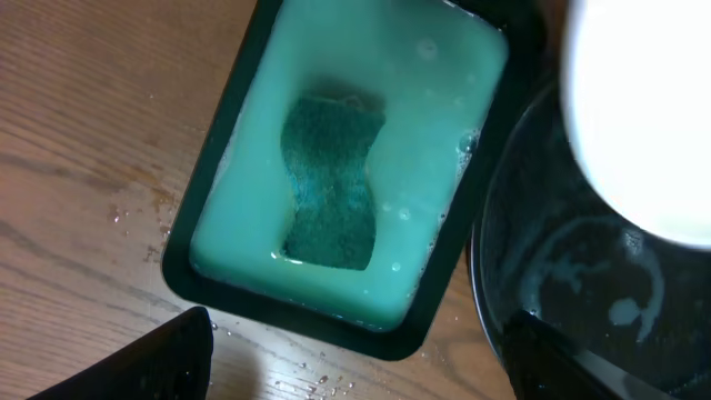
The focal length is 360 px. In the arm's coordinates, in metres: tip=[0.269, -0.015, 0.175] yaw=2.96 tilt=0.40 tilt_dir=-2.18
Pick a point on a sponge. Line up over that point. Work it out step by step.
Sponge: pixel (331, 129)
Spot straight below the gripper: (316, 228)
Gap right in the image ~ 0.012 m
Gap up in the image ~ 0.069 m
Image right, in the arm's axes = (cos(yaw), sin(yaw)) = (cos(2.96), sin(2.96)) = (-0.984, 0.181)
Image up, in the arm's axes = (-sin(yaw), cos(yaw)) = (-0.181, -0.984)
Move = gap right * image right + gap up * image up = 0.012 * (-0.984, 0.181) + 0.069 * (-0.181, -0.984) = (-0.024, -0.066) m
Target = tip + move = (0.269, -0.015) + (-0.024, -0.066) = (0.245, -0.081) m
Length of the move = sqrt((-0.024)**2 + (-0.066)**2) = 0.070 m
Lined up already (within 0.02 m)? 0.070 >= 0.02, so no
